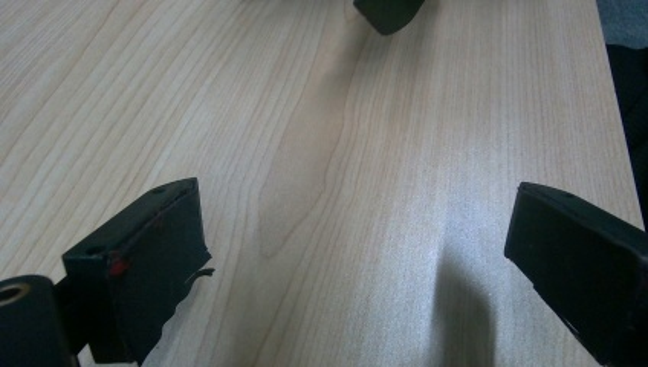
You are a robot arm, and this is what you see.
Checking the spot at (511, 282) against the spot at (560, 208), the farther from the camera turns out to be the spot at (511, 282).
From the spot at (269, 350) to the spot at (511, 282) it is 0.079 m.
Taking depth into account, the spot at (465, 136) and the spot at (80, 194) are 0.151 m apart.
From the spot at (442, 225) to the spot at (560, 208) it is 0.045 m.
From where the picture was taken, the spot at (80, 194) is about 0.123 m away.
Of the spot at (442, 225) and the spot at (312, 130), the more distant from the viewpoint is the spot at (312, 130).
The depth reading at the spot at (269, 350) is 0.097 m.
